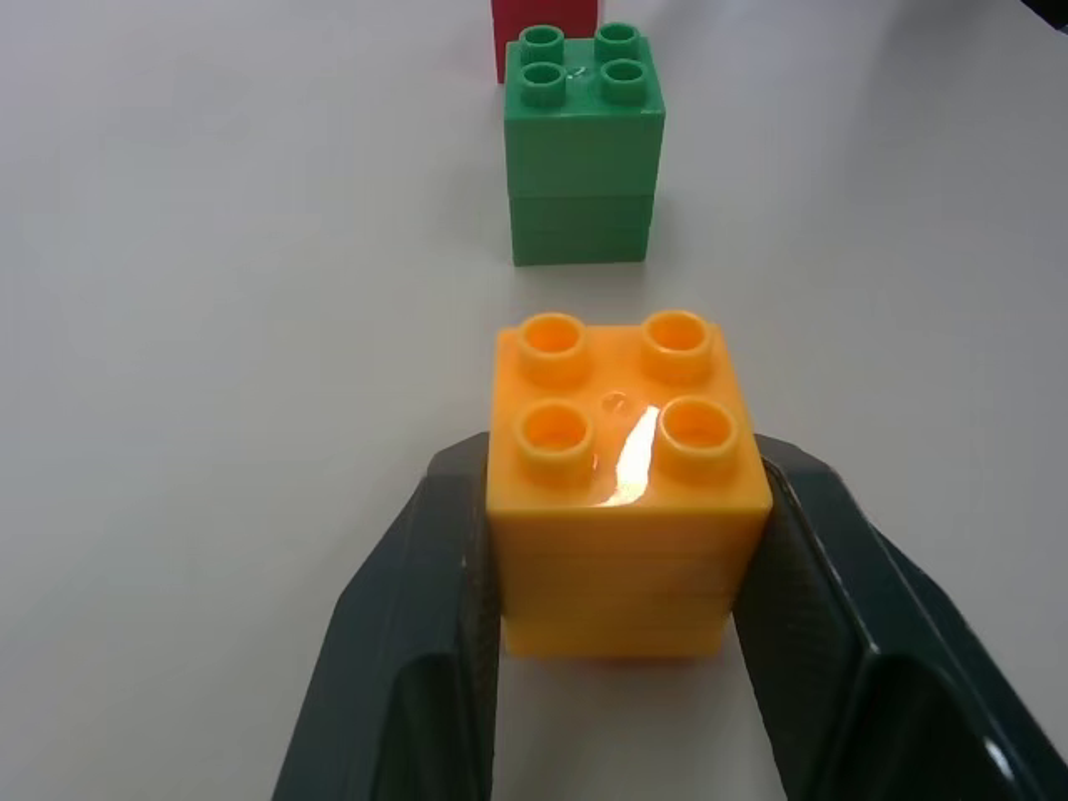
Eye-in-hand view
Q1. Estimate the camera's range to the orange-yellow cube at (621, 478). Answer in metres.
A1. About 0.073 m from the camera.

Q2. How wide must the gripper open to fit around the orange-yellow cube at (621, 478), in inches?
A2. About 1.2 in, judging by the image.

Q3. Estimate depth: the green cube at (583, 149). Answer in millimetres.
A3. It's roughly 135 mm from the lens.

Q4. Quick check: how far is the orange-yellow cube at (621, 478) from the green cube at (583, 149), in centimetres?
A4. roughly 8.7 cm

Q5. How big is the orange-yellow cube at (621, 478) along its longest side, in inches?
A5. Maybe 1.7 in.

